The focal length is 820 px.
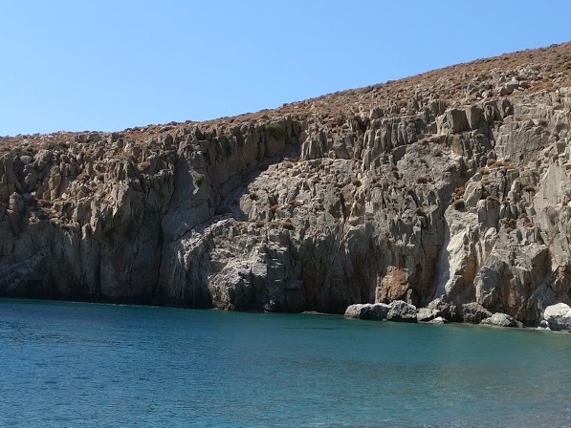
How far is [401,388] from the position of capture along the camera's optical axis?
22.6 meters

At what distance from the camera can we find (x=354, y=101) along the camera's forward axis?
68.5m

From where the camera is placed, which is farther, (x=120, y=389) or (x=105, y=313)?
(x=105, y=313)

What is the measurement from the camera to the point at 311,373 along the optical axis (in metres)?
26.3

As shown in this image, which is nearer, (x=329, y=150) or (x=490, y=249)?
(x=490, y=249)

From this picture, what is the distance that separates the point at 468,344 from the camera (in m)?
36.0

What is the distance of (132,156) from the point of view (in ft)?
218

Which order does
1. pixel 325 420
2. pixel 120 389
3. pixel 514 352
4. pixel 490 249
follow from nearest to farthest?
1. pixel 325 420
2. pixel 120 389
3. pixel 514 352
4. pixel 490 249

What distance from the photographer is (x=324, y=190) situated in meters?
58.2

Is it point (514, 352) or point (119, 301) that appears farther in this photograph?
point (119, 301)

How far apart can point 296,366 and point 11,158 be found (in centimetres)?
4808

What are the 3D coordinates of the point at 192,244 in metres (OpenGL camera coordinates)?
(-6.42, -2.25, -61.31)

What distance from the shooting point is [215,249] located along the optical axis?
6012 centimetres

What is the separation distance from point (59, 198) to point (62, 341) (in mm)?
33393

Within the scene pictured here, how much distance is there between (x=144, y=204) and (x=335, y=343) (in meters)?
31.3

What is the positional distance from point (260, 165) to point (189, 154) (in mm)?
5314

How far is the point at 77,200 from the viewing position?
66685 millimetres

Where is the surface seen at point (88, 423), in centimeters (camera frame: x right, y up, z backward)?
(-403, -442, -1796)

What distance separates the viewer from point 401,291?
176 ft

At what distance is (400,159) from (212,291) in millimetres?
16508

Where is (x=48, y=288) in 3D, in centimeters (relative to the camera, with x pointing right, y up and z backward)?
(-1824, -598, -6890)

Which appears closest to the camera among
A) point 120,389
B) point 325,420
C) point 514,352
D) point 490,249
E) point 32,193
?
point 325,420

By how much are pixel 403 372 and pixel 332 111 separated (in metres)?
41.8
